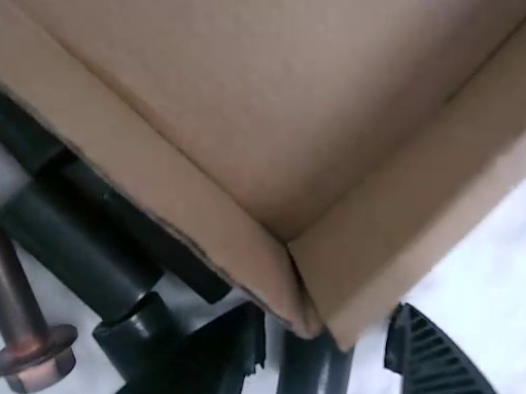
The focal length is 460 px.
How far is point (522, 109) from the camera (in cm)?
8.4
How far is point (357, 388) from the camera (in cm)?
14.0
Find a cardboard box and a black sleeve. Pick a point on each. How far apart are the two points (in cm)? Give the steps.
Cardboard box: pixel (293, 147), depth ≈ 11.7 cm
Black sleeve: pixel (313, 379), depth ≈ 11.4 cm
Difference in the image plane ≈ 5.8 cm
Depth difference = 11.7 - 11.4 = 0.3 cm
Straight-line distance = √(difference in the image plane² + depth difference²) = √(5.8² + 0.3²) = 5.8 cm
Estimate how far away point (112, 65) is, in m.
0.109
